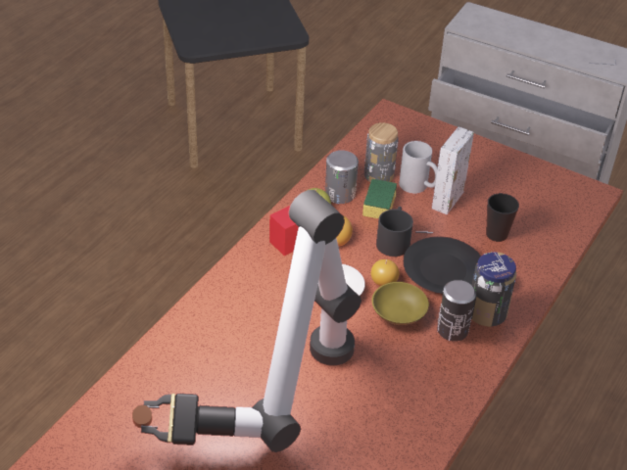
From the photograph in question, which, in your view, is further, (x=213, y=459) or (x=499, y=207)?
(x=499, y=207)

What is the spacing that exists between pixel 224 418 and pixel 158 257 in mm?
1557

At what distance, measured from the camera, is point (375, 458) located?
6.661 feet

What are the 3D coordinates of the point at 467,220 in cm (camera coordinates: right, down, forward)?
(36.1, -3.3, 253.6)

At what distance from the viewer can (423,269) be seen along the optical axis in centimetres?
240.4

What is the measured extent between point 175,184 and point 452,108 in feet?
3.240

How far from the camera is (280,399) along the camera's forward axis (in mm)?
1945

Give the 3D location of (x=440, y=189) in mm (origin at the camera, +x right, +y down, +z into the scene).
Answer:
(294, -106, 2513)

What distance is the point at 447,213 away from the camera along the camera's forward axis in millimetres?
2548

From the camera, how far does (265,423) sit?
6.384 feet

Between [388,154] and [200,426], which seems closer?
[200,426]

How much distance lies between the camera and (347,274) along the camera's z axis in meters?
2.368

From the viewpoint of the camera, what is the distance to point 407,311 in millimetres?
2307

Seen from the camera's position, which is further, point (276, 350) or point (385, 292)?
point (385, 292)

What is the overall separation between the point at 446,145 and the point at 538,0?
250.4 centimetres

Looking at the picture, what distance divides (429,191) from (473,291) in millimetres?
472

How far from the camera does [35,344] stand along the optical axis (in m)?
3.156
